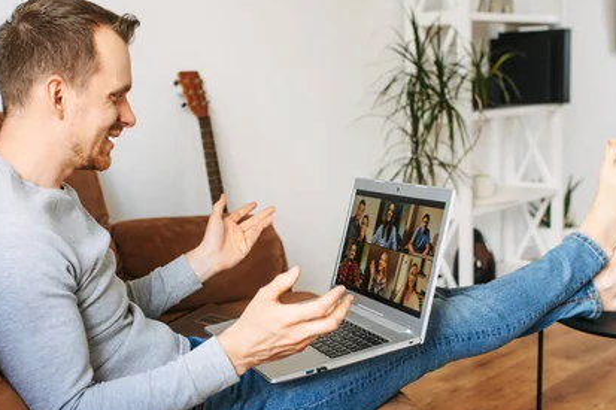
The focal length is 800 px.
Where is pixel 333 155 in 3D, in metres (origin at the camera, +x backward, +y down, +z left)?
(-3.03, -0.19, -0.10)

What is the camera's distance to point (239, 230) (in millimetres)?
1645

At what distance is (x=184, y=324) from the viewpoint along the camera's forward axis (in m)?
1.87

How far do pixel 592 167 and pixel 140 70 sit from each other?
3028 millimetres

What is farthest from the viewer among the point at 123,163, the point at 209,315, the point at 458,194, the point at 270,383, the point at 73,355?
the point at 458,194

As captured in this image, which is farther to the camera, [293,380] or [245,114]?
[245,114]

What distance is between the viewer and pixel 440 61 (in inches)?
115

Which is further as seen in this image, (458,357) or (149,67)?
(149,67)

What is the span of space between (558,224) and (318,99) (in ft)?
4.81

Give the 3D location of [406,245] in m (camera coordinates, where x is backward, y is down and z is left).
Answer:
(-1.46, 0.07, -0.18)

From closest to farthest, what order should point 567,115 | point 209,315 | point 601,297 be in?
point 601,297 < point 209,315 < point 567,115

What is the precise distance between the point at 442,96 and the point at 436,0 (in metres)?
0.65

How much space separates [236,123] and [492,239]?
1732 mm

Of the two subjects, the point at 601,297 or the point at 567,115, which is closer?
the point at 601,297

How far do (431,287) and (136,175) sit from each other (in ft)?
4.33

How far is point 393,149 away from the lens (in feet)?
10.7

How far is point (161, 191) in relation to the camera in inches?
98.5

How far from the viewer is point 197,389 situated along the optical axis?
1.06m

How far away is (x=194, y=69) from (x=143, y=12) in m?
0.25

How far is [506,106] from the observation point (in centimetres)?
331

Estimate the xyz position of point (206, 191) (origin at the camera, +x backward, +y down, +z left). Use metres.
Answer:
(-2.63, -0.04, 0.33)

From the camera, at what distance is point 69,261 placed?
109cm

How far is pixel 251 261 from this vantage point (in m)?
2.11
